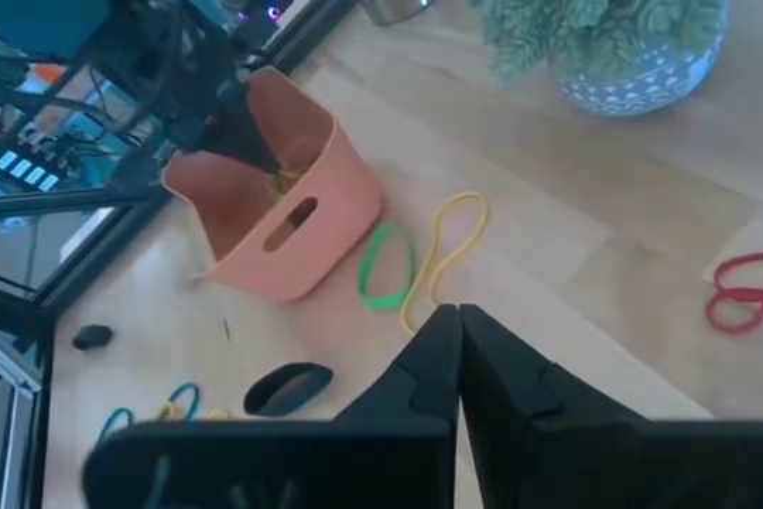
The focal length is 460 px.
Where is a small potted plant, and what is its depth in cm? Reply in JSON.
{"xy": [628, 50], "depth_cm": 19.9}
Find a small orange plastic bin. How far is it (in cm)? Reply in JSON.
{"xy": [276, 270], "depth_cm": 31.6}
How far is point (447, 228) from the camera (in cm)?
31.0
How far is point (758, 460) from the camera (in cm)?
3.5
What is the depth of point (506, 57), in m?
0.240
